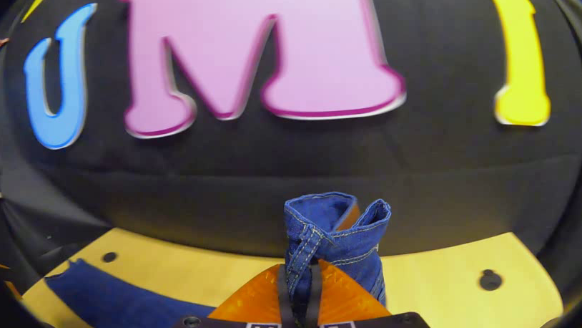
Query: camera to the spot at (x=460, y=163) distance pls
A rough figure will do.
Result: 27 centimetres.
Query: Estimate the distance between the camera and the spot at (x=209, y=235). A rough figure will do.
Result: 40 centimetres.
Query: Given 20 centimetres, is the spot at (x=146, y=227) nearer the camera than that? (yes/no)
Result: No.
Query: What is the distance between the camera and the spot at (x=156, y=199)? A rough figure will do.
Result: 36 centimetres.
